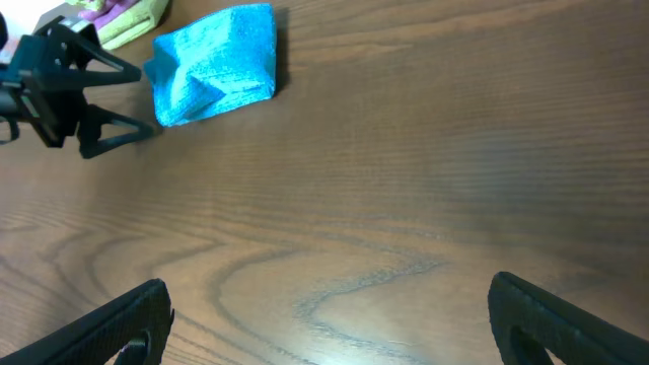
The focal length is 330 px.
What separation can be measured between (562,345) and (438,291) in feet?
0.51

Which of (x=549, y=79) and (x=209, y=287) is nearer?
(x=549, y=79)

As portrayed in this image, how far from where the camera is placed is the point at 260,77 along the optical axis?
1.034 ft

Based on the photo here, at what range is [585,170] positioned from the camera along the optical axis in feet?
0.64

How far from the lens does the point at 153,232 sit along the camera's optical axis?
35.3 cm

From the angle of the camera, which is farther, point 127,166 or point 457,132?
point 127,166

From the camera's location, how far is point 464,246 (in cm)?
21.0

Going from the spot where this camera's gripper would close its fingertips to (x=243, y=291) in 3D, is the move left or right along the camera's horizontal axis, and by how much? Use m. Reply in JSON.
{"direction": "left", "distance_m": 0.065}

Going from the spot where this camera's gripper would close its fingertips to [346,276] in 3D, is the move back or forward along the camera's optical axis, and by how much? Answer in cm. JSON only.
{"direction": "forward", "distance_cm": 14.5}

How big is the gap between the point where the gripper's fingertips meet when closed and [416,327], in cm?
14.1

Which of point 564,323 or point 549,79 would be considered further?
point 549,79

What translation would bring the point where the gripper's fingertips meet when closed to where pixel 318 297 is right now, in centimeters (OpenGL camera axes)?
(-0.2, -5.2, -15.0)

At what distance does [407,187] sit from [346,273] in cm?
7.7

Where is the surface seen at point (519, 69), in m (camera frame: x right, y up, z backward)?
(0.140, 0.079, -0.231)

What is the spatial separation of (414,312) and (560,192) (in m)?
0.12

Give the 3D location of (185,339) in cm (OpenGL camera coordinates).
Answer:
(-12.0, -14.0, -28.8)

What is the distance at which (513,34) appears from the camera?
241 mm

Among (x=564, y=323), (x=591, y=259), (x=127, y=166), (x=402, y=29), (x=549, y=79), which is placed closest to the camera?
(x=564, y=323)

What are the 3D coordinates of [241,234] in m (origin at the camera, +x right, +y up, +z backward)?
(-0.072, -0.048, -0.297)

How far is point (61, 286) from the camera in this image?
15.75 inches

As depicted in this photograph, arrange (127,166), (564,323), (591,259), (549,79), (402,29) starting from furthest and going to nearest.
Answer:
(127,166) > (402,29) > (549,79) > (591,259) > (564,323)

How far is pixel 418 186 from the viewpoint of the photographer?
237 millimetres

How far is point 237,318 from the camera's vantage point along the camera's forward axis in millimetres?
271

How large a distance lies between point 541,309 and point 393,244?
0.16 meters

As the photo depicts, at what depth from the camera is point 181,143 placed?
382mm

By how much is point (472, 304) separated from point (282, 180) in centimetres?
17.7

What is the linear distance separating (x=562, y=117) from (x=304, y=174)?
18.9 cm
